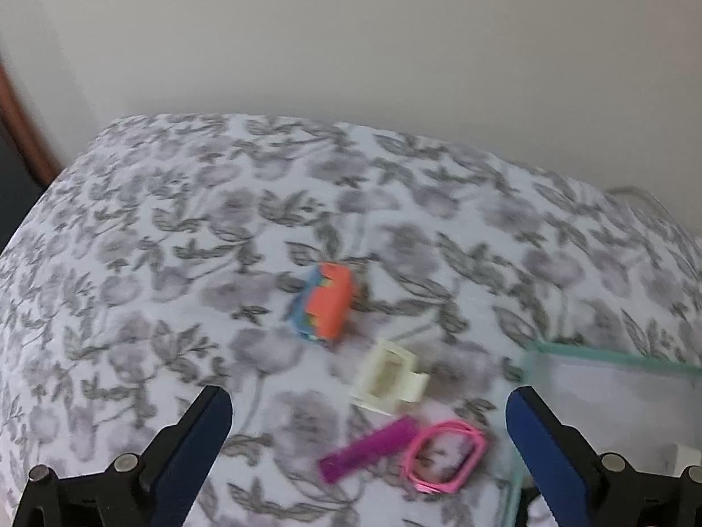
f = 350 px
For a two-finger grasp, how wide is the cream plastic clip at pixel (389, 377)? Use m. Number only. 0.049
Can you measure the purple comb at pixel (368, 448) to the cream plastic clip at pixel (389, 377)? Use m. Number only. 0.057
